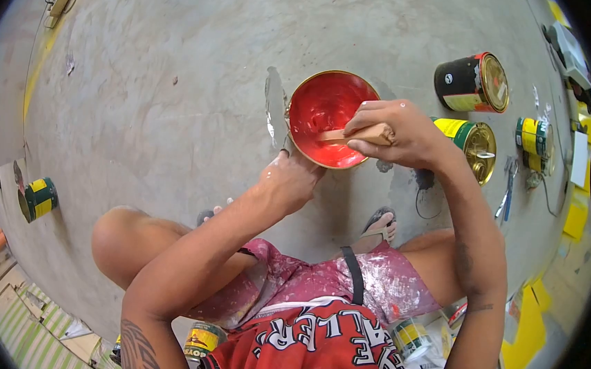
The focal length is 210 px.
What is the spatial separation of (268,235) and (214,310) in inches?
11.21

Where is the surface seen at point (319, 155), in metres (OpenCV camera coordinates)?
(0.047, -0.055, 0.402)

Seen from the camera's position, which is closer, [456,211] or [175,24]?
[456,211]

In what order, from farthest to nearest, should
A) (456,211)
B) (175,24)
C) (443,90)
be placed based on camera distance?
1. (443,90)
2. (175,24)
3. (456,211)

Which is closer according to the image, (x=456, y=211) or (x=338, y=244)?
(x=456, y=211)

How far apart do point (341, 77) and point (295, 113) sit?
0.116m

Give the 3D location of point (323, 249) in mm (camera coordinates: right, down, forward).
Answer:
(86, 197, 618)

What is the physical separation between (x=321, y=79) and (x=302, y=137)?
0.120 m

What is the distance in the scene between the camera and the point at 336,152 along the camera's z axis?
409 millimetres

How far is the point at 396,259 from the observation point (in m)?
0.369

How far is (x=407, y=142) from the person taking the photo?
0.223 metres

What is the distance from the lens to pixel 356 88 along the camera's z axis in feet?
1.228

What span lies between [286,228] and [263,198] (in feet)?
1.075

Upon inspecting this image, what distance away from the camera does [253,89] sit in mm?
476

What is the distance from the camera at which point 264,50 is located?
1.480ft

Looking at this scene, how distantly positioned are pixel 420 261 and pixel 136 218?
1.678 feet

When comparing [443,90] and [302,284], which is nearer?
[302,284]

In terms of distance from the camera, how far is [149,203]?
1.763 feet

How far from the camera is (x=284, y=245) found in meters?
0.588

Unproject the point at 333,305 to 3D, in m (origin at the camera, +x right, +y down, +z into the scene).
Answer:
(0.067, 0.203, 0.310)

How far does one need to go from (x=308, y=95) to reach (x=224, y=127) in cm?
23.4

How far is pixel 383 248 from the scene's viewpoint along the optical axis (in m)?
0.443

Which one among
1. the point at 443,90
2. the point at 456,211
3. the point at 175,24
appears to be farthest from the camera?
the point at 443,90
